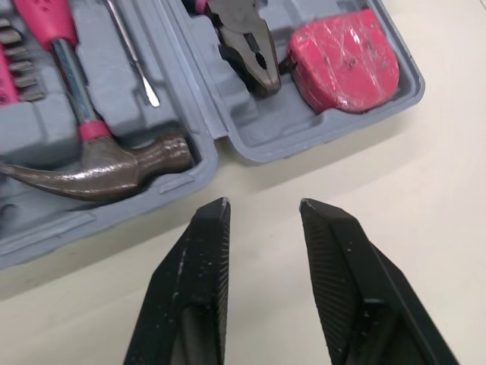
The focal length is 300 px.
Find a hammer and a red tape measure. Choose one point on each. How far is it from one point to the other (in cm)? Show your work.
Hammer: at (99, 170), depth ≈ 12.3 cm
Red tape measure: at (342, 61), depth ≈ 15.8 cm
Difference across the image ≈ 12.8 cm
Depth difference = 15.8 − 12.3 = 3.5 cm
Straight-line distance = √(difference across the image² + depth difference²) = √(12.8² + 3.5²) = 13.3 cm
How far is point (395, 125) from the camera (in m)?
0.176
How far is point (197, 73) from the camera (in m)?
0.142
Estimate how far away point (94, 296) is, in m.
0.126
